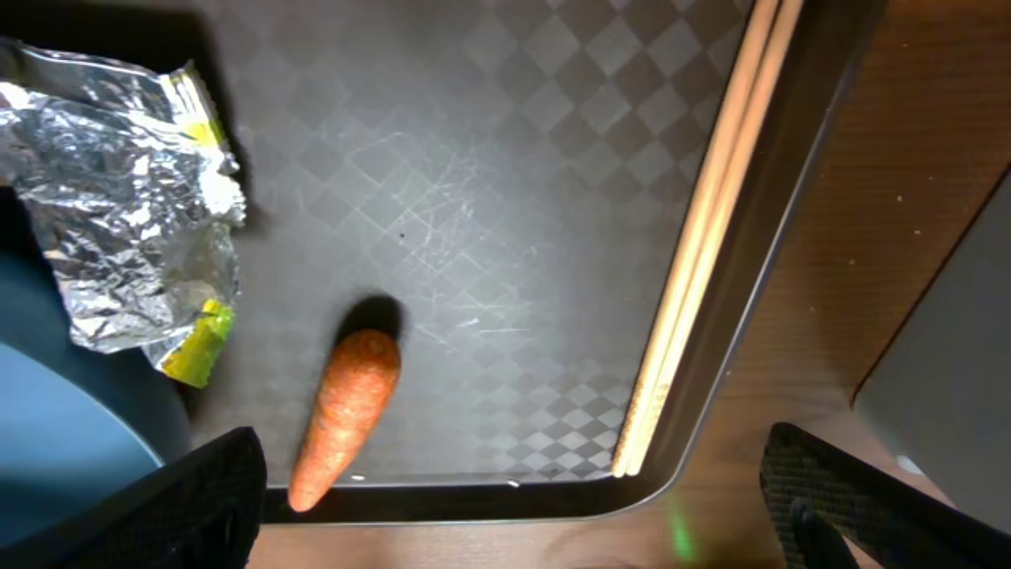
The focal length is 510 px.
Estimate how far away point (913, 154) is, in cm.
17.3
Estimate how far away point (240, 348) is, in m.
0.21
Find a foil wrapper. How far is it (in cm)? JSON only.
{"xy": [117, 160], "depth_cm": 15.2}
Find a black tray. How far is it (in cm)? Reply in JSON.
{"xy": [471, 135], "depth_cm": 16.2}
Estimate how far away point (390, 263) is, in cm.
19.1
